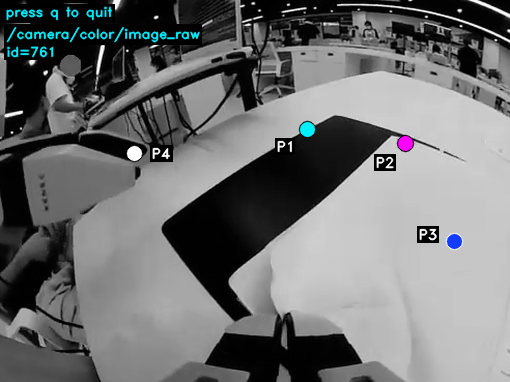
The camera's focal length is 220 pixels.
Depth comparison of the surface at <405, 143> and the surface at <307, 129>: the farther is the surface at <307, 129>.
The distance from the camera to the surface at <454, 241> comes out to 11.4 centimeters.
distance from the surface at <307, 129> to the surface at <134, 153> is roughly 25.1 centimeters
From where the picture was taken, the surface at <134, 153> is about 11.9 centimeters away.
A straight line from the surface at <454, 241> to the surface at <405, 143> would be 17.0 centimeters long.
